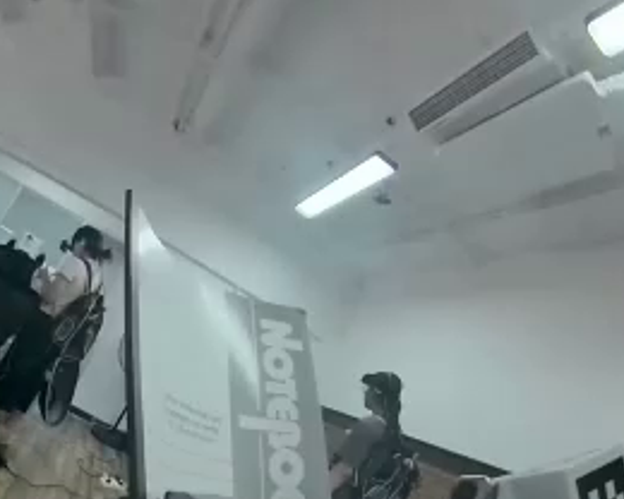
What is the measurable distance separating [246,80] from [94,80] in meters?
1.901

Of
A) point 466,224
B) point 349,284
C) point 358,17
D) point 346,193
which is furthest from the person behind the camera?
point 349,284

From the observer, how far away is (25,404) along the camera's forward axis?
1.503 meters

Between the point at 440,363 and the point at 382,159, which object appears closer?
the point at 382,159

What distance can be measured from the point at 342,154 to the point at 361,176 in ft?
2.763

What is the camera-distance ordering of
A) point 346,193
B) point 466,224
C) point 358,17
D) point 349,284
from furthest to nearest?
point 349,284 > point 466,224 > point 346,193 > point 358,17

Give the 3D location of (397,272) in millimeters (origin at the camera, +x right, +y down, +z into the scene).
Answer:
(970, 246, 4416)

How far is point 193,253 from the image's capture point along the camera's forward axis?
12.904 ft

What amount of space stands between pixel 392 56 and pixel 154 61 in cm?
225.1

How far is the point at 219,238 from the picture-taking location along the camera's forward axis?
411.4 centimetres

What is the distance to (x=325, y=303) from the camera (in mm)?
4688

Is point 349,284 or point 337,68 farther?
point 349,284

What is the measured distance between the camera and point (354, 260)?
4.929m

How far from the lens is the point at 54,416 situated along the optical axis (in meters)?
1.570

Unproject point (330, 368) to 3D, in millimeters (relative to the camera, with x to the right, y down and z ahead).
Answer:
(255, 1339, 4207)

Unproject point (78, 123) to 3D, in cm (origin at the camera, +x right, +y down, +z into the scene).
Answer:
(-244.4, -153.8, 342.0)

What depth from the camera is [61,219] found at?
4513 millimetres

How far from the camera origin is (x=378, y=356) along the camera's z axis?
152.74 inches

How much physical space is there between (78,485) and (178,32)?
378.3cm

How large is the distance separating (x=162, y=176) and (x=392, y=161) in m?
2.503

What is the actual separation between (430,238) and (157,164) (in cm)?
300.6

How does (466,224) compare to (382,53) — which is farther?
(466,224)

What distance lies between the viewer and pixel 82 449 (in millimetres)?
2274
